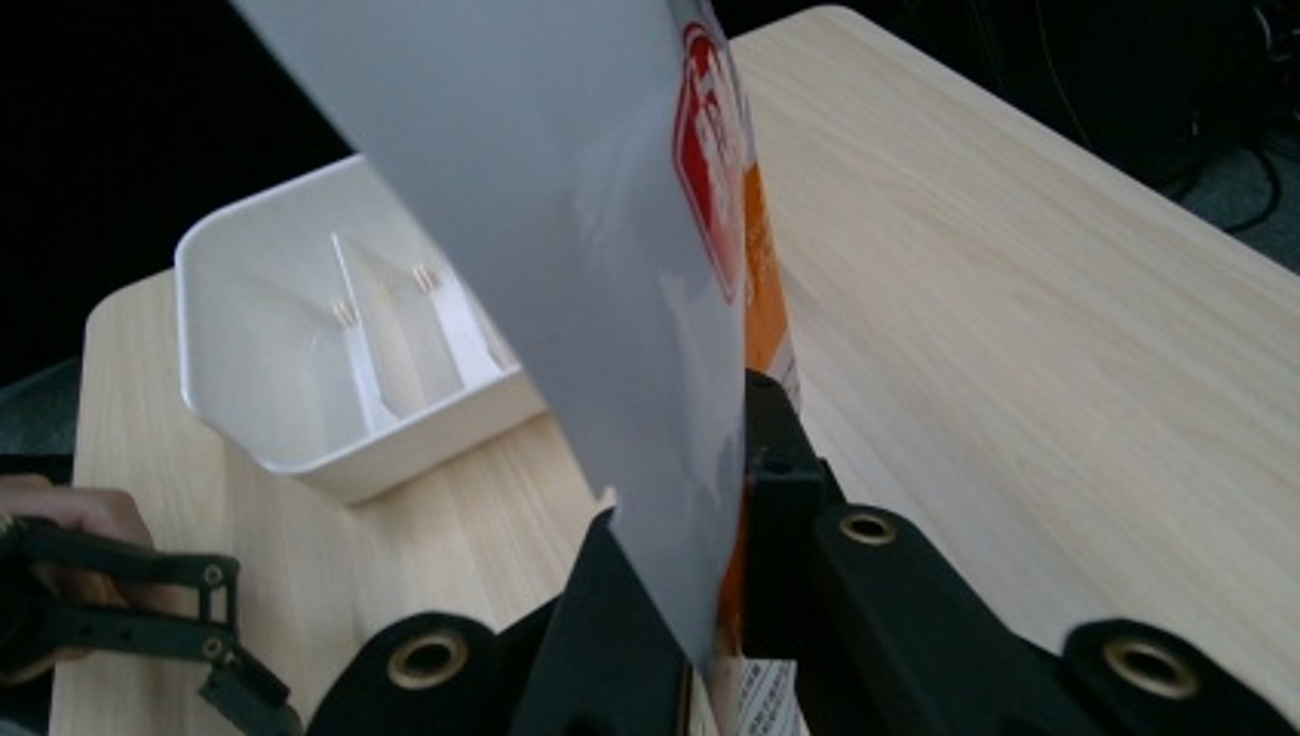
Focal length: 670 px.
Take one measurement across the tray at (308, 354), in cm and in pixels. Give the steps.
Actual size: about 16.1 cm
Edge pixels: (260, 194), (403, 479)
Size in the image = sqrt((403 - 260)^2 + (479 - 194)^2) = 319 px
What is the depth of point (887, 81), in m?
0.470
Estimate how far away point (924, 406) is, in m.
0.312
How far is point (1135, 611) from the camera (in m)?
0.248
